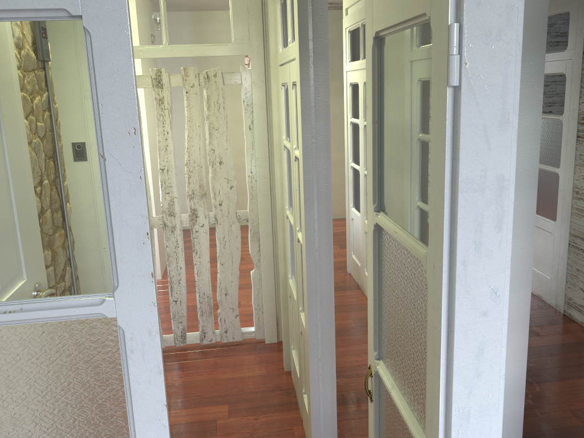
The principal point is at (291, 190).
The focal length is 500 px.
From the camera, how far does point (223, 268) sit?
3832mm

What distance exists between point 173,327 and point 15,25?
3.42 metres

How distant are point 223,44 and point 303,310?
6.20ft

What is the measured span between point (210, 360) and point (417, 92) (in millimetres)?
3177

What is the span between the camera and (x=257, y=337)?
398cm

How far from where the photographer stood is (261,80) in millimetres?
3549

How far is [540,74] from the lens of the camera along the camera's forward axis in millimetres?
2105

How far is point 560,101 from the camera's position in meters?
4.13

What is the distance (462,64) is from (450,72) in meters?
0.02

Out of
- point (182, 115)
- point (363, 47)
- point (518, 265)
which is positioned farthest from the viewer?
point (182, 115)

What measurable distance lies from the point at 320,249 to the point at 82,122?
145 cm

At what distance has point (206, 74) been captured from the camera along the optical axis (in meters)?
3.54

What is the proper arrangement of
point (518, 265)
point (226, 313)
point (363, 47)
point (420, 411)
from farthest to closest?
point (363, 47) > point (226, 313) > point (518, 265) > point (420, 411)

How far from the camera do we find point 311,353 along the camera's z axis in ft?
7.27

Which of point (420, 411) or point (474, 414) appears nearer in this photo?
point (474, 414)

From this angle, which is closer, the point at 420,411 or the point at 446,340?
the point at 446,340

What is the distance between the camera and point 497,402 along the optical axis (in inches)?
37.9

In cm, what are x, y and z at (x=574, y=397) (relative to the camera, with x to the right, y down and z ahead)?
(175, 128, 313)

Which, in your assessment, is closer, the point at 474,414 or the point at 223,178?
the point at 474,414

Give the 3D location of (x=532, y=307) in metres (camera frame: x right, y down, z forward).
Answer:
(2.09, 1.01, 4.40)

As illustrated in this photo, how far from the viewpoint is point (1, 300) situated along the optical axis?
831 mm

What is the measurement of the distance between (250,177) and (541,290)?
112 inches

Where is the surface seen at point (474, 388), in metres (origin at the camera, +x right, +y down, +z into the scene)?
(0.34, 0.37, 0.95)
